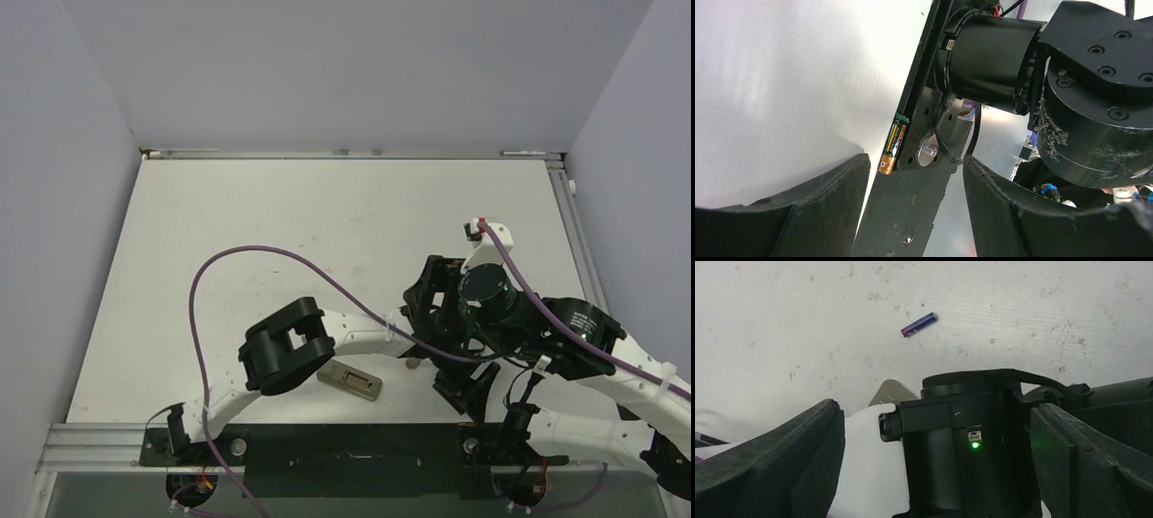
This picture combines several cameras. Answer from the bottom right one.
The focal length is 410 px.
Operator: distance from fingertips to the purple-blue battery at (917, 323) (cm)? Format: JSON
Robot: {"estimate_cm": 31.8}
